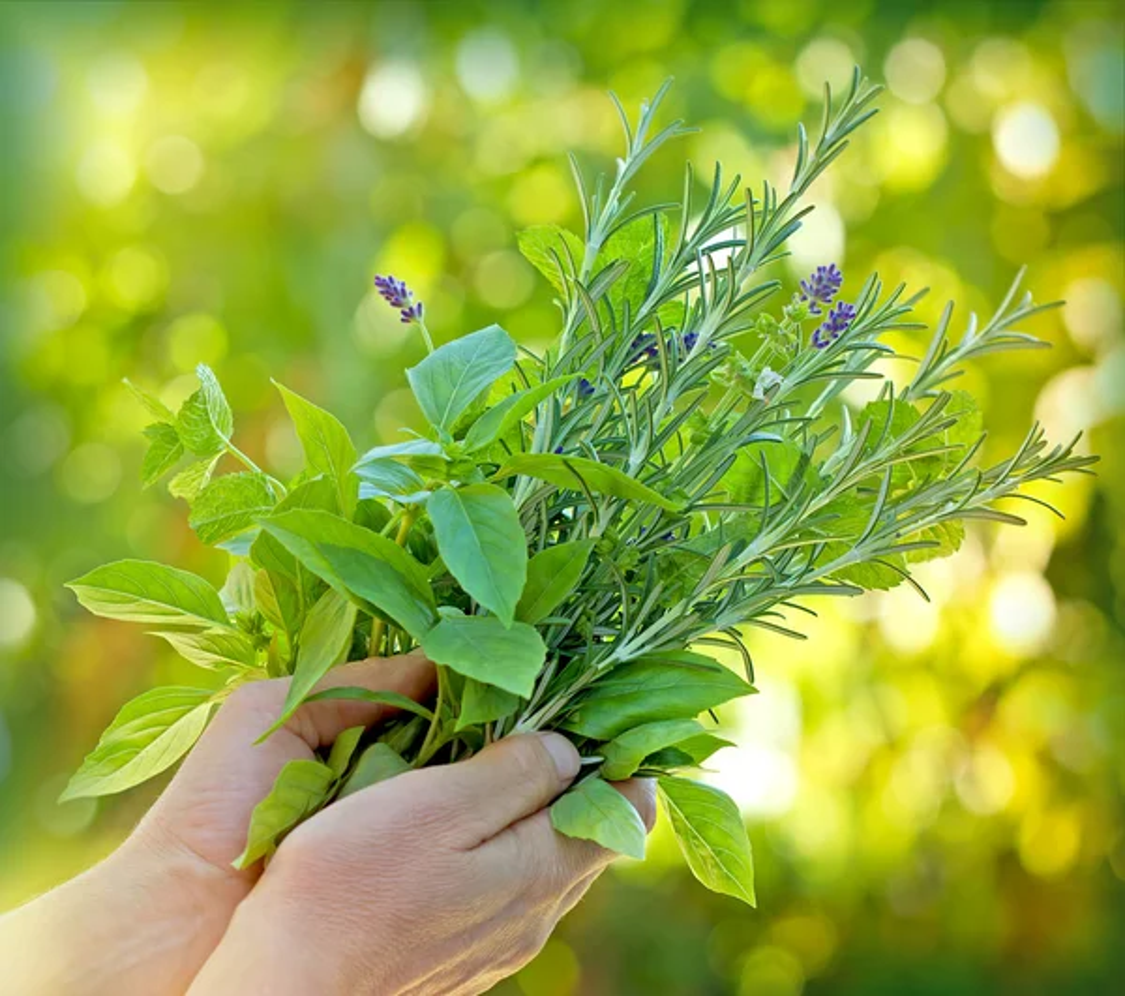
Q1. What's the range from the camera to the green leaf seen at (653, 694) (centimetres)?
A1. ~50.0 centimetres

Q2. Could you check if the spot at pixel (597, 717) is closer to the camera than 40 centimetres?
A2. No

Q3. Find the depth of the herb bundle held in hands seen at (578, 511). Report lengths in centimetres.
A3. ~52.9 centimetres

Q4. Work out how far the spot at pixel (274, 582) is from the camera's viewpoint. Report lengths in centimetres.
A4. ~51.0 centimetres

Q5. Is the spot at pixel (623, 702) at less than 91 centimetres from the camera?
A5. Yes

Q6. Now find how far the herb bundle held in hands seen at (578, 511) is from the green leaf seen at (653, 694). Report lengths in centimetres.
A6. ~5.9 centimetres

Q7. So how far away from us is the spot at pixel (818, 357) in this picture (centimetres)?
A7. ~51.0 centimetres

